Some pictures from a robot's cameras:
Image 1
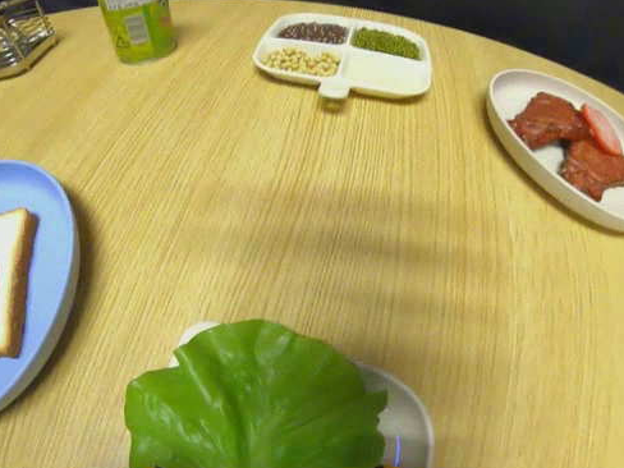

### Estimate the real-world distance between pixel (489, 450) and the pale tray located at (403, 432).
5.2 cm

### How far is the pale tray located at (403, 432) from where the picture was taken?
17.7 cm

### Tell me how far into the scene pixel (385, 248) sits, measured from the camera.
24.5 cm

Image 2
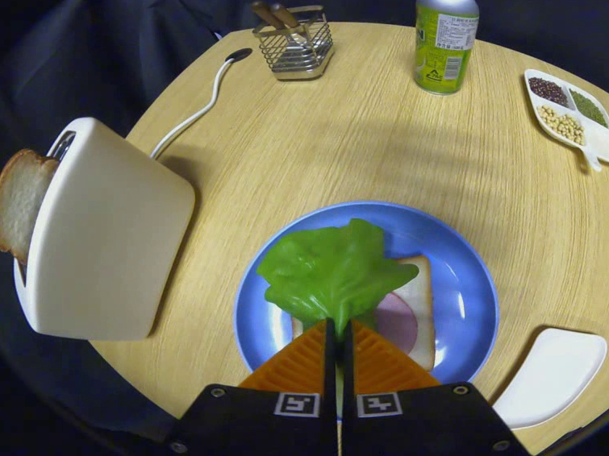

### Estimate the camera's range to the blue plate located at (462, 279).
17.4 cm

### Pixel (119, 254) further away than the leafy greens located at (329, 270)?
Yep

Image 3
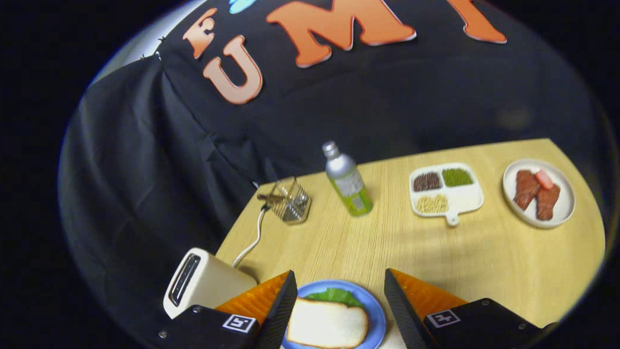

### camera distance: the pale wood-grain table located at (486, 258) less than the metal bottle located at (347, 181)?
Yep

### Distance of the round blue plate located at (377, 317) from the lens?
19.0 cm

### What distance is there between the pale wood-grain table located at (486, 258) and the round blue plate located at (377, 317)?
20.5 cm

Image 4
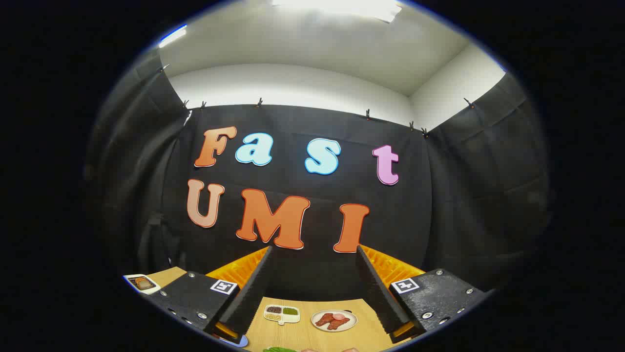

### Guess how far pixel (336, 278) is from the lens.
68.8 cm

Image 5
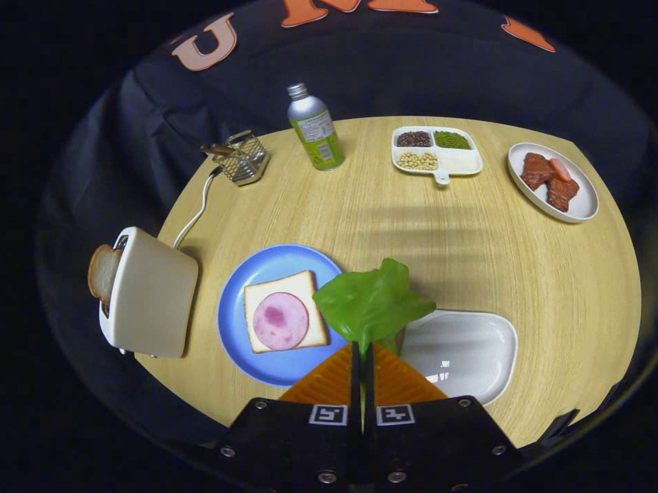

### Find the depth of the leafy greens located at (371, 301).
14.9 cm

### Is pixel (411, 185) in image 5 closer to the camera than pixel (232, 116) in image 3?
Yep

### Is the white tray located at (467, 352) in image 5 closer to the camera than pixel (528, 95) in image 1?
Yep

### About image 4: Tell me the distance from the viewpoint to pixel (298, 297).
63.6 cm

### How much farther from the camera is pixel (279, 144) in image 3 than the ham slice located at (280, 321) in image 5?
57.9 cm

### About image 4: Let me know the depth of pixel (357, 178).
88.8 cm

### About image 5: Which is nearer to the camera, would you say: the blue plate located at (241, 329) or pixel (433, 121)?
The blue plate located at (241, 329)

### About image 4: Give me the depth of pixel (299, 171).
87.2 cm

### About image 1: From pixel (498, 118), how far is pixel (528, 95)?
11.7 cm

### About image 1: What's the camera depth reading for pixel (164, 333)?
20.7 cm

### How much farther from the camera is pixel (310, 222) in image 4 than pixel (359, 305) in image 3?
55.0 cm

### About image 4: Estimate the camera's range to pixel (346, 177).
88.3 cm

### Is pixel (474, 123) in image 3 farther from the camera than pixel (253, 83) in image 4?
Nope

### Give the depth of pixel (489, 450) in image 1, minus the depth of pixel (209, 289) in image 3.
-9.3 cm

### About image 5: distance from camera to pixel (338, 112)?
55.0 cm

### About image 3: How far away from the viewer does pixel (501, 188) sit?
25.3 cm

